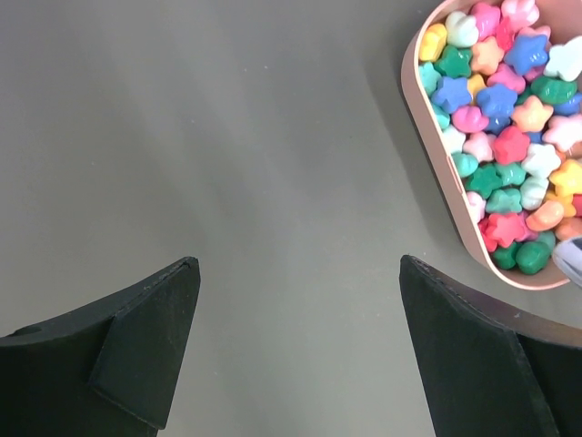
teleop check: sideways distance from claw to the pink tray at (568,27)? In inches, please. 6.4 in right.
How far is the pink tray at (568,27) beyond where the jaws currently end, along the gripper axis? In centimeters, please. 14.5 cm.
